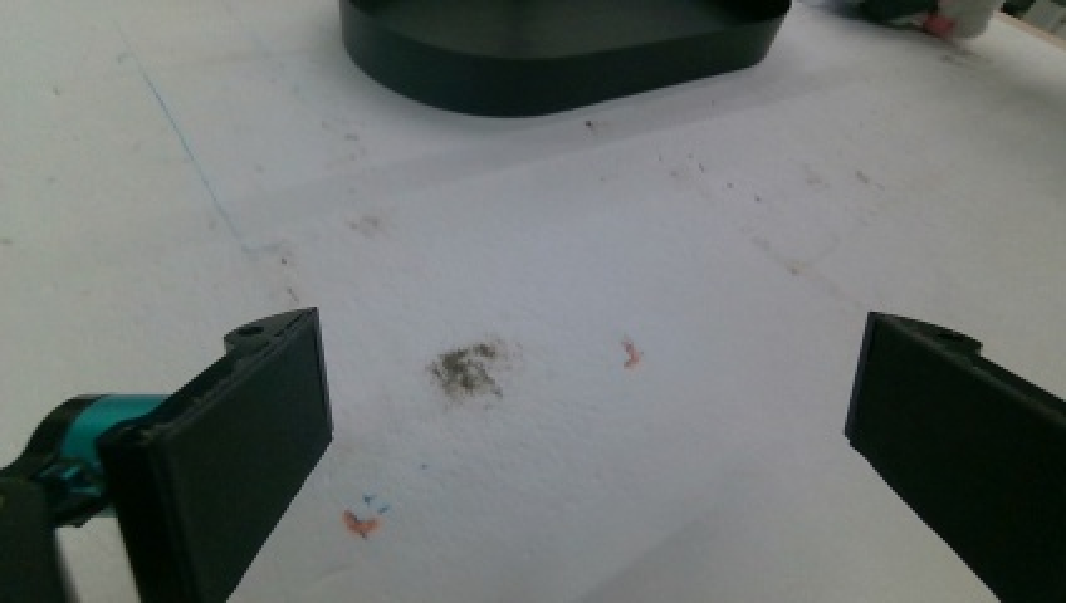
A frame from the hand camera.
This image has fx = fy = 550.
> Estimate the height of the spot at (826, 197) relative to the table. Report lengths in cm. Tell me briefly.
It's 0.0 centimeters up.
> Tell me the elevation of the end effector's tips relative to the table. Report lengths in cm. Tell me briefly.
I'd estimate 6.0 centimeters.
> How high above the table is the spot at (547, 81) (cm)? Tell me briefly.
It's 2.0 centimeters up.
